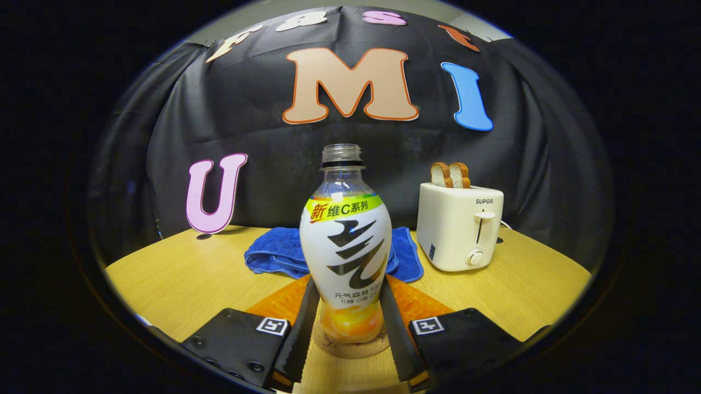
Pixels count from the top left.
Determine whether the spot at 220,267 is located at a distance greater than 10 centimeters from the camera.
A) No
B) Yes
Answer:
B
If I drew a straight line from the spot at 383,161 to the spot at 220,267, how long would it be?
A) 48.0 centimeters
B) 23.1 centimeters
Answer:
A
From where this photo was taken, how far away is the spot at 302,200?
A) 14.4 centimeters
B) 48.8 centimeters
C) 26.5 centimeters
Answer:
B
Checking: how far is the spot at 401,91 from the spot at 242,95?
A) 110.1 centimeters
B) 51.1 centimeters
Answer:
B
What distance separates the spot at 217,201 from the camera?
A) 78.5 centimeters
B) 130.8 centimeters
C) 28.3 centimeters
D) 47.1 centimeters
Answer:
D
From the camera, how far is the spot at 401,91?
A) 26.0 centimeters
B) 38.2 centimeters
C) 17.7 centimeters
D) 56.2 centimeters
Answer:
B
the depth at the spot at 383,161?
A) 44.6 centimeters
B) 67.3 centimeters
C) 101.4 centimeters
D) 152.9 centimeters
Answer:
A
